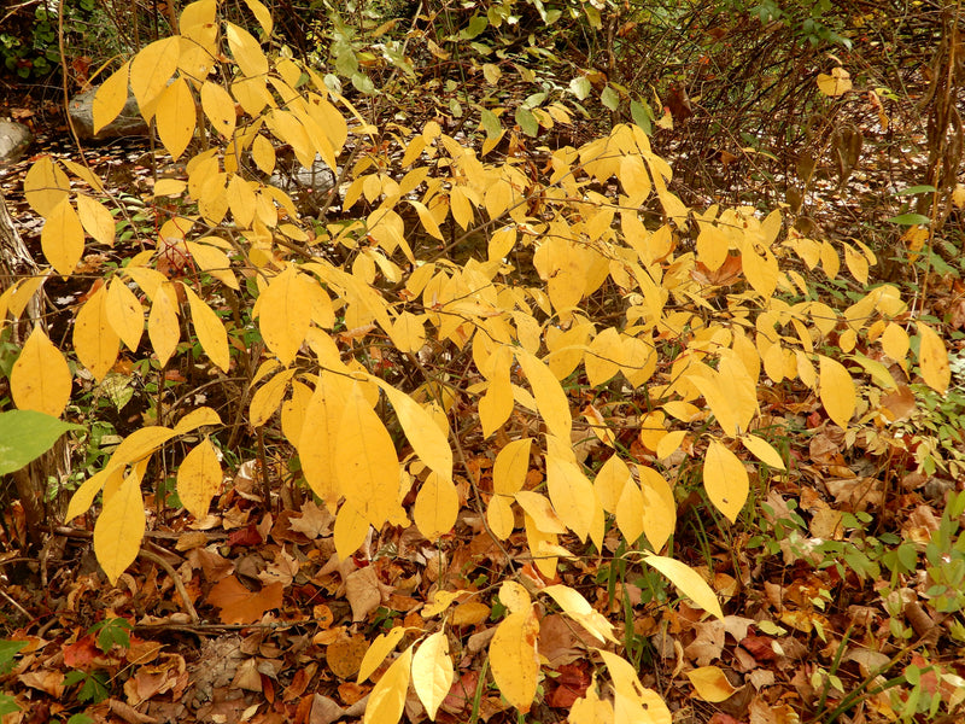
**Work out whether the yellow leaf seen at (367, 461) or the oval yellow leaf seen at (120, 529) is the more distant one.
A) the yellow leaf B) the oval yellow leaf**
B) the oval yellow leaf

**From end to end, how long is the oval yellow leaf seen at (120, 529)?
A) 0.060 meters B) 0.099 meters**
B) 0.099 meters

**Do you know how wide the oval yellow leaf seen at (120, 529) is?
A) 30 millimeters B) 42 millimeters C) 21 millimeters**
B) 42 millimeters

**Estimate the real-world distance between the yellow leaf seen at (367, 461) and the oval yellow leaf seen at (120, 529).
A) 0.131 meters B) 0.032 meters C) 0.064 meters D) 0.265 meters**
D) 0.265 meters

